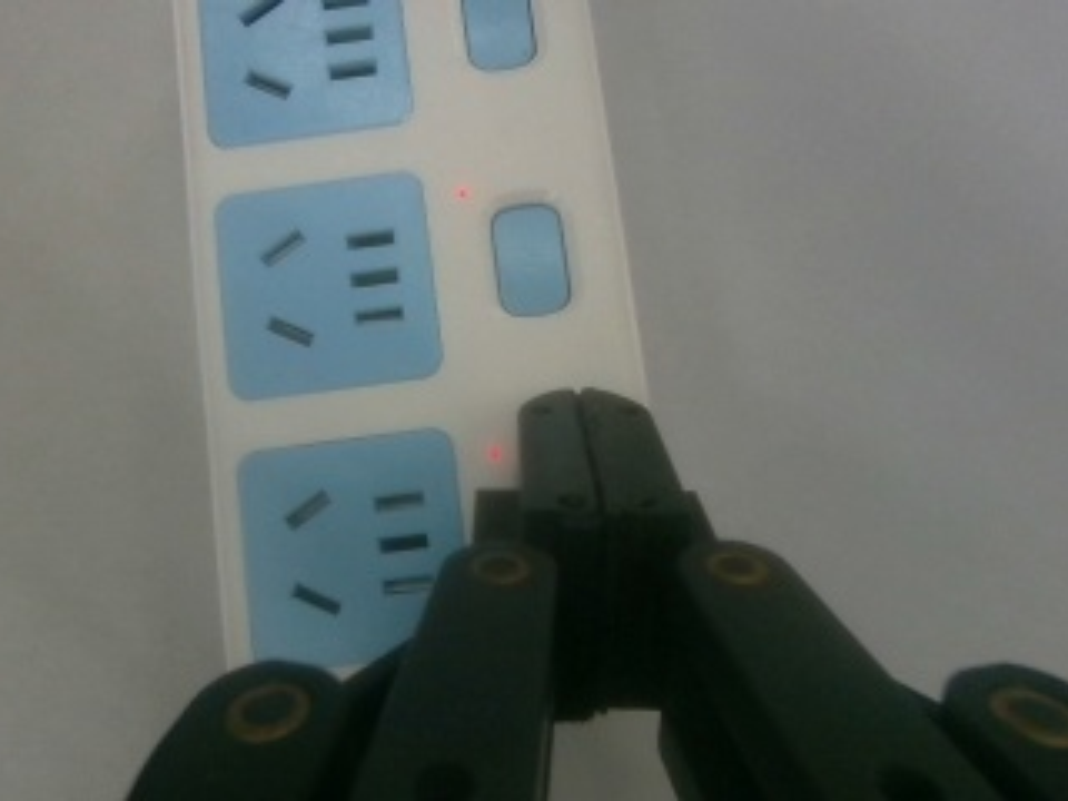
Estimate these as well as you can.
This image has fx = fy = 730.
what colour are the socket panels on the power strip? The socket panels are light blue.
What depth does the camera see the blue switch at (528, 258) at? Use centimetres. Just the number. 11.6
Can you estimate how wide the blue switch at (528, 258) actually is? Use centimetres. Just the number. 1.1
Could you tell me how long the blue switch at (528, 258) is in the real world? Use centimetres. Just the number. 1.9
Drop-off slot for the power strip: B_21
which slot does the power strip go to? The power strip goes to slot B_21.
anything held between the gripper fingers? No, nothing
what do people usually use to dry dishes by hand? A dish towel
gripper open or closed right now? The gripper is closed.
